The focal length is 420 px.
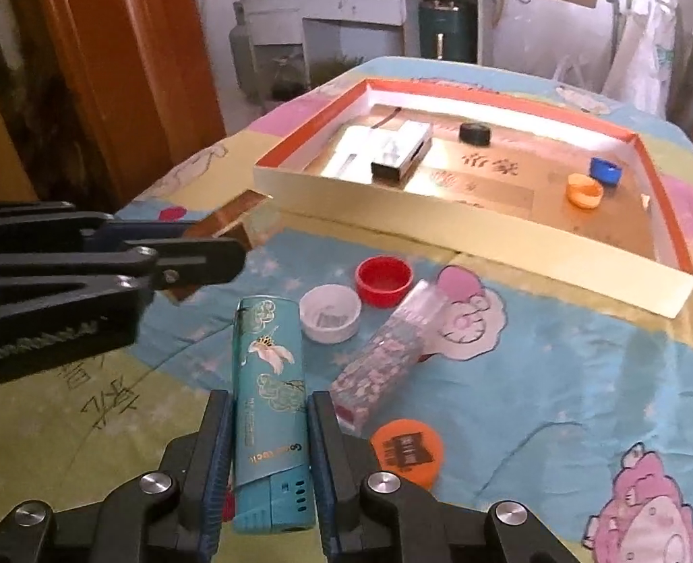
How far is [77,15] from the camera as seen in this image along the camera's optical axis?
21.9 centimetres

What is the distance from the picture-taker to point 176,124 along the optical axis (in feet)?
1.119

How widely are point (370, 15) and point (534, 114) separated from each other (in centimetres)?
149.9

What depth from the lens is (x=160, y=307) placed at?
8.68 inches

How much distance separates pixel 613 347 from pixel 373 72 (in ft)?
1.711

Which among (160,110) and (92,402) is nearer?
(92,402)

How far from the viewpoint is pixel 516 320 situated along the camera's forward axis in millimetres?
205

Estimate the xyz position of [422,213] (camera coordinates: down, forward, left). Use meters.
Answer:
(-0.040, 0.241, -0.045)

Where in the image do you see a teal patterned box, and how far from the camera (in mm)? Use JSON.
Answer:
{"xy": [270, 394], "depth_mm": 115}

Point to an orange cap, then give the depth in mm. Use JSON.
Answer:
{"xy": [407, 451], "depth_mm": 145}

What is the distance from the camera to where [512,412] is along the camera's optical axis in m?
0.167

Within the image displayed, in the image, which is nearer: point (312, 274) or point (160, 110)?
point (312, 274)

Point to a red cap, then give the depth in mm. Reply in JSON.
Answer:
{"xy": [383, 279], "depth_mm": 224}

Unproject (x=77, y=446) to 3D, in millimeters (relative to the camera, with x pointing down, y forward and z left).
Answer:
(78, 154, 123)

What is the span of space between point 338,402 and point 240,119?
229.6 centimetres

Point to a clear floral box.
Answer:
[382, 360]

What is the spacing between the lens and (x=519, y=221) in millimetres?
214

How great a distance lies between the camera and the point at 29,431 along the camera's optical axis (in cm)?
15.6

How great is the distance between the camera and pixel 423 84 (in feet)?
1.301

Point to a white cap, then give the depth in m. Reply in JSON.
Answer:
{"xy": [329, 313], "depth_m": 0.206}

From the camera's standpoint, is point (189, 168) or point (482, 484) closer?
point (482, 484)

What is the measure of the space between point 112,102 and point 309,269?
0.727 ft
